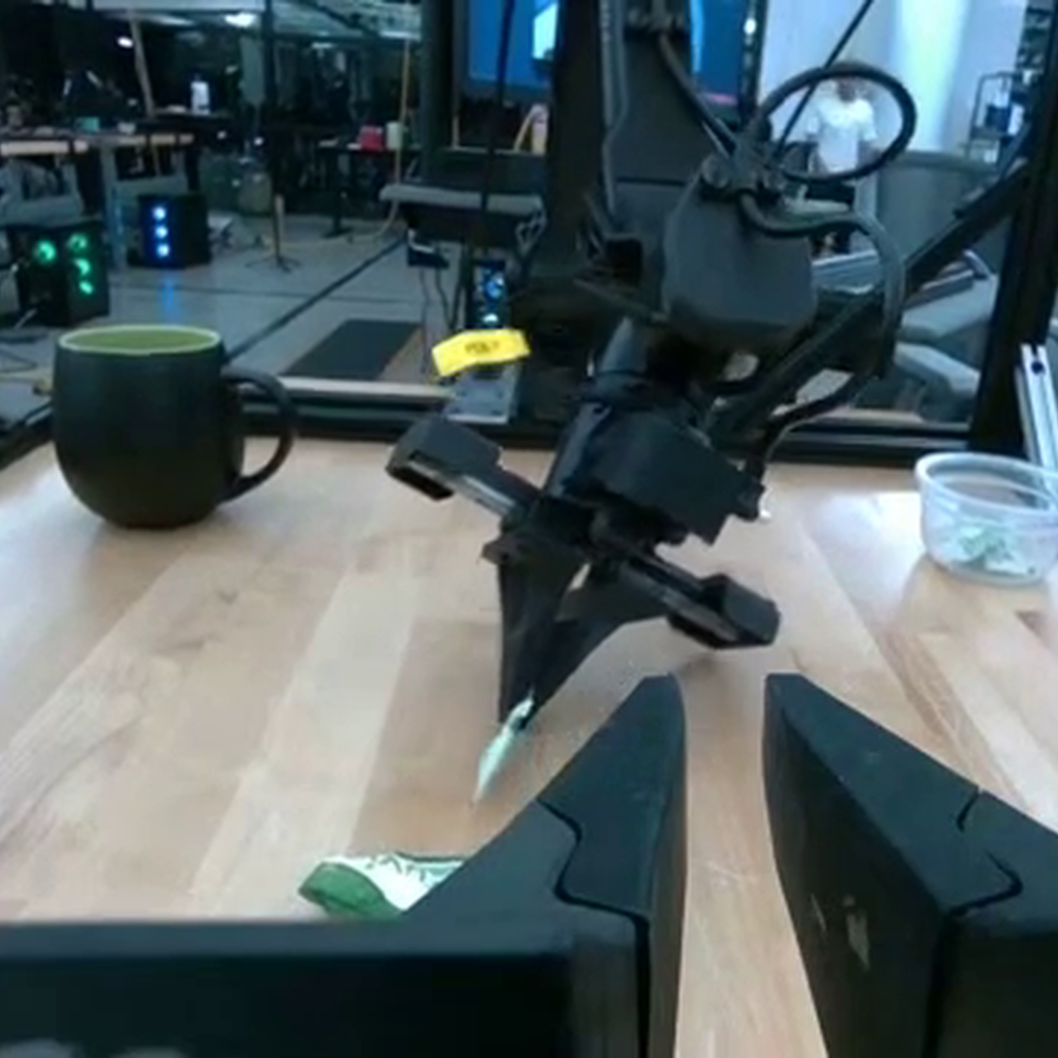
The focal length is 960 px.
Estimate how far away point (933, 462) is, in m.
0.64
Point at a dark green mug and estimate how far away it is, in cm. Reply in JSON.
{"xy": [145, 380], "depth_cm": 51.6}
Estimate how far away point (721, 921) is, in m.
0.31
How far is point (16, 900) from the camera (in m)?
0.30
